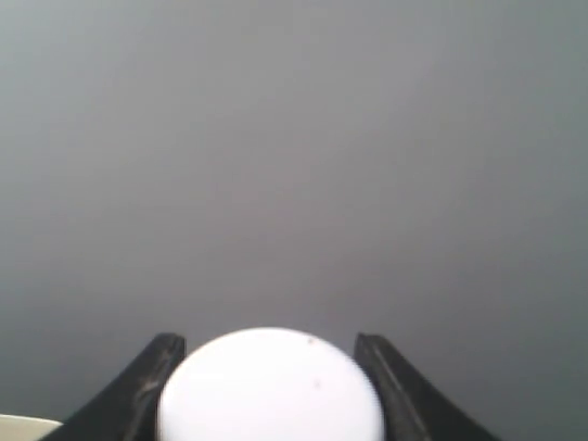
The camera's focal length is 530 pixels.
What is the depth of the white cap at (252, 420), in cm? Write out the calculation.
Physical size ≈ 3.5 cm
Opposite edges: (157, 420), (382, 420)
Size in the image = 382 − 157 = 225 px
Distance = focal length × physical size / size in the image = 530 × 3.5 / 225 = 8.2 cm
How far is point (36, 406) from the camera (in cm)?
72.8
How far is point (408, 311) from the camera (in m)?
0.651
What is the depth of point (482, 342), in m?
0.656
